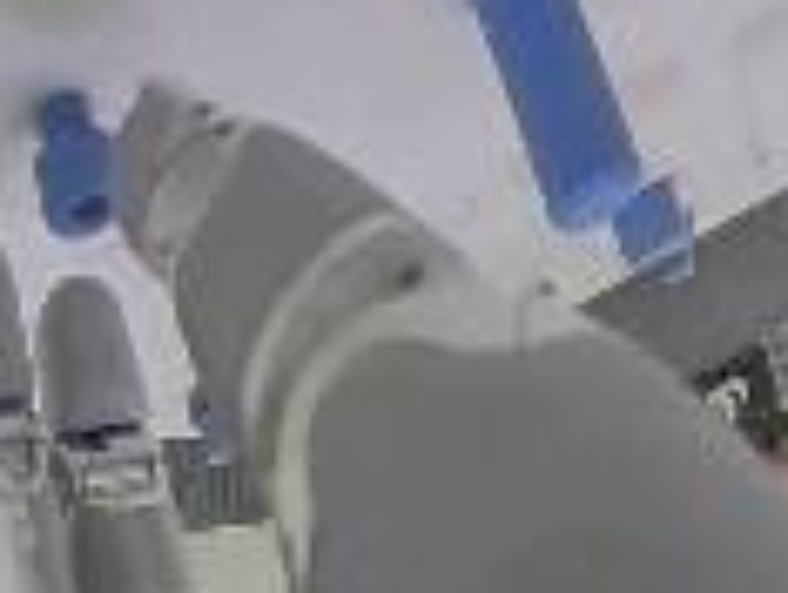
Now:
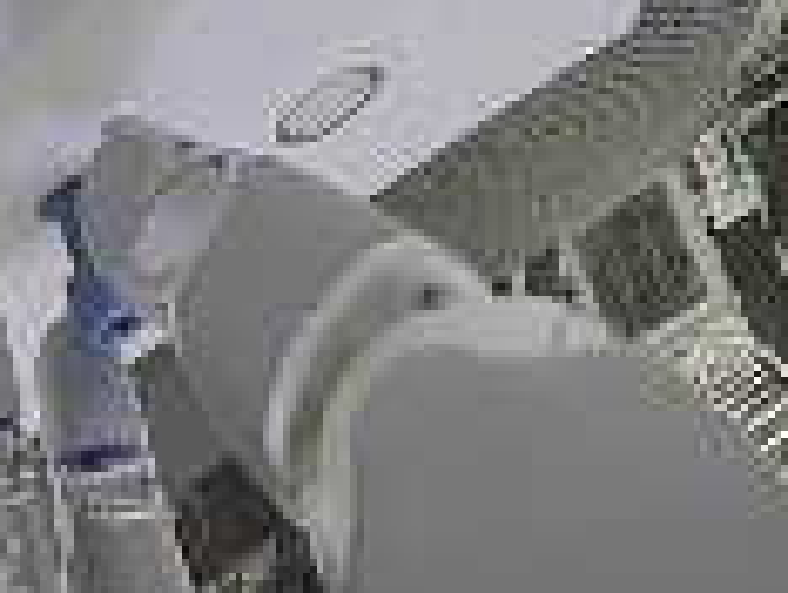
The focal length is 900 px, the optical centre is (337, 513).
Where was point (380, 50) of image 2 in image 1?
out of view
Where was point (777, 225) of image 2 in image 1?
out of view
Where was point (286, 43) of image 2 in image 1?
out of view
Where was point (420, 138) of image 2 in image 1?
out of view
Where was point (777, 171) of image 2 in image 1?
out of view
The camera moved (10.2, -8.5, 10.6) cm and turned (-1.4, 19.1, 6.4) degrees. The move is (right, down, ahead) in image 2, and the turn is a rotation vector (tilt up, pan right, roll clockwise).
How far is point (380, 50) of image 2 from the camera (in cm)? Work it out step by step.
Same point in image 1: out of view, so can't triangulate
Estimated depth: about 15.5 cm
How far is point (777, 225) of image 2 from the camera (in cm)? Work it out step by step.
Same point in image 1: out of view, so can't triangulate
Estimated depth: about 289.2 cm
